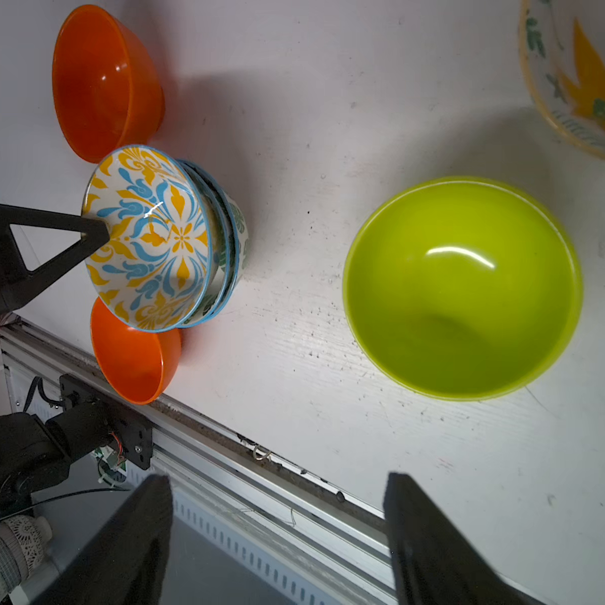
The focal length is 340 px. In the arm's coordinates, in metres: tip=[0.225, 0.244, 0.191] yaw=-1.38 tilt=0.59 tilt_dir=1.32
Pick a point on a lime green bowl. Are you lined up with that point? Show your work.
Lime green bowl: pixel (462, 287)
Spot straight below the gripper: (394, 341)
Gap right in the picture ~ 0.032 m
Gap up in the picture ~ 0.029 m
Picture right, in the arm's axes = (cos(yaw), sin(yaw)) = (cos(-1.38), sin(-1.38)) = (0.190, -0.982)
Picture up, in the arm's axes = (-sin(yaw), cos(yaw)) = (0.982, 0.190)
Move = gap right * picture right + gap up * picture up = 0.032 * (0.190, -0.982) + 0.029 * (0.982, 0.190) = (0.035, -0.026) m
New position = tip + move = (0.225, 0.244) + (0.035, -0.026) = (0.260, 0.218) m
Length of the move = sqrt(0.035**2 + (-0.026)**2) = 0.044 m
Lined up (within 0.02 m)? 0.044 >= 0.02, so no
